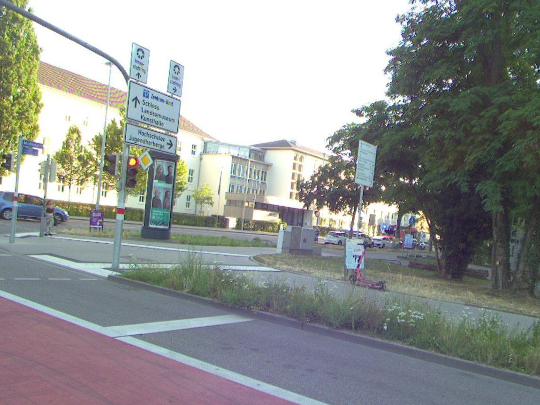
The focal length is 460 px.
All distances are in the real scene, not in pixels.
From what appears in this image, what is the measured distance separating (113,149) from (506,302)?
4386 centimetres

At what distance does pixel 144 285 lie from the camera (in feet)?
33.9

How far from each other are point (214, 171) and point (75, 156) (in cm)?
3054

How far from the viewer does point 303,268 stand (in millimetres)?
15784

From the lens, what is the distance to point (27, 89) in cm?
3969

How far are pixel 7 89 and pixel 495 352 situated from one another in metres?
41.5

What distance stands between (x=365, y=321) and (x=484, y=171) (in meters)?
10.5

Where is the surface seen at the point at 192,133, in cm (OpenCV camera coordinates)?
(-1240, -1064, 7582)

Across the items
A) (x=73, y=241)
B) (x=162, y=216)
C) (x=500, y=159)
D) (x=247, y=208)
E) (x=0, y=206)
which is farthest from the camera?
(x=247, y=208)

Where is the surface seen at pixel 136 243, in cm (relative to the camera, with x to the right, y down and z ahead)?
(-625, 187, 2188)

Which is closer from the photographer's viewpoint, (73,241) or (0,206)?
(73,241)

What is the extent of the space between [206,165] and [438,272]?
5737 cm

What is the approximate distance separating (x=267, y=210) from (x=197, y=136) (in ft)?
60.9

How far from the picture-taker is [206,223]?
54601mm

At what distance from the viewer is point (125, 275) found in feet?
36.2

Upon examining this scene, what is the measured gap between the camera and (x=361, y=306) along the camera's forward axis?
7977 millimetres

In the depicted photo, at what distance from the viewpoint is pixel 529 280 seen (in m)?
14.8

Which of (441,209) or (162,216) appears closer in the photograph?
(441,209)

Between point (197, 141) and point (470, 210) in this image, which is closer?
point (470, 210)

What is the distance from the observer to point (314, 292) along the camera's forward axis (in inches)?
386

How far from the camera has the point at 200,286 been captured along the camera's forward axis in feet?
32.1

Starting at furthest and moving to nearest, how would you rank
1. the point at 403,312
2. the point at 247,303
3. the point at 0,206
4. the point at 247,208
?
the point at 247,208
the point at 0,206
the point at 247,303
the point at 403,312

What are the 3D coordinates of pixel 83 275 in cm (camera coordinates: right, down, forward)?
(-458, 173, 1149)
